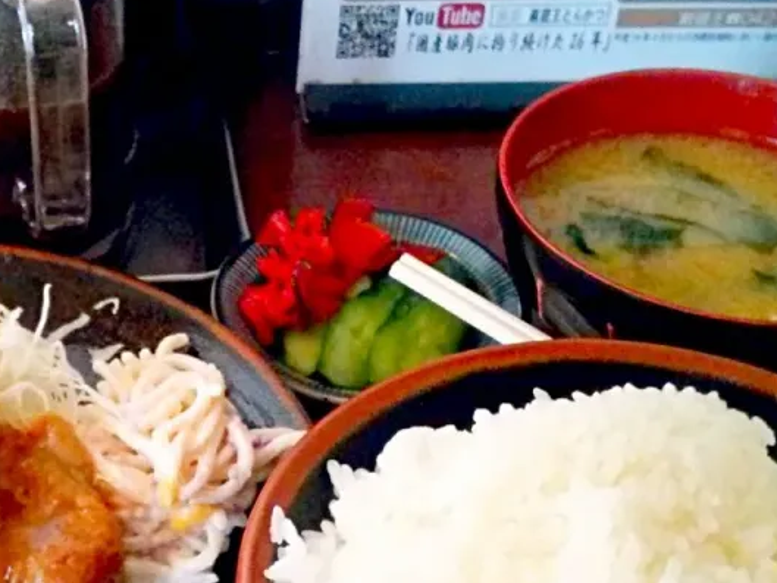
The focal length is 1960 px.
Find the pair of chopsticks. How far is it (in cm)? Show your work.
Location: (463, 303)
Endpoints: (394, 263), (547, 339)
Apparent size = √((547 − 394)² + (339 − 263)²) = 171 px
Physical size ≈ 4.8 cm
Distance from the camera = focal length × physical size / apparent size = 1960 × 4.8 / 171 = 55.0 cm
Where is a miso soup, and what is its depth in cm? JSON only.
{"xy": [723, 226], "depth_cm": 57.2}
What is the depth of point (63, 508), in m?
0.51
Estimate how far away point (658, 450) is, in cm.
46.2
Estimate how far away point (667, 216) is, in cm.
57.6
